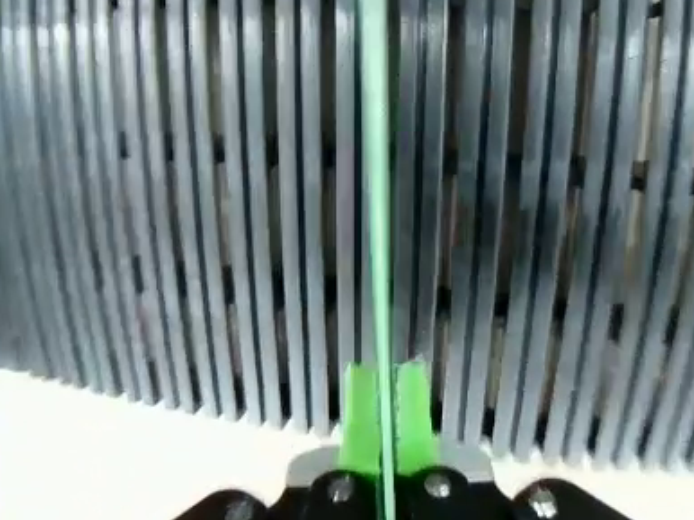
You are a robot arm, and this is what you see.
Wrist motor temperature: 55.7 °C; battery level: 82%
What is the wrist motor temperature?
The wrist motor temperature is 55.7 °C.
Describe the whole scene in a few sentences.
A gripper with bright green fingertips is at the bottom of the view, with a long, thin, pale green strip running straight up from between its fingers. Behind it is a row of dark grey, upright slats with narrow gaps between them. Below the slats is a bright, whitish surface.
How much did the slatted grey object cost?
The photo can't tell me that.
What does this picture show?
It shows a gripper with green fingertips and a thin, pale green strip between them, in front of a dark grey slatted object that looks like a rack.
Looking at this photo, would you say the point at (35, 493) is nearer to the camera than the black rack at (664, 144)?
No.
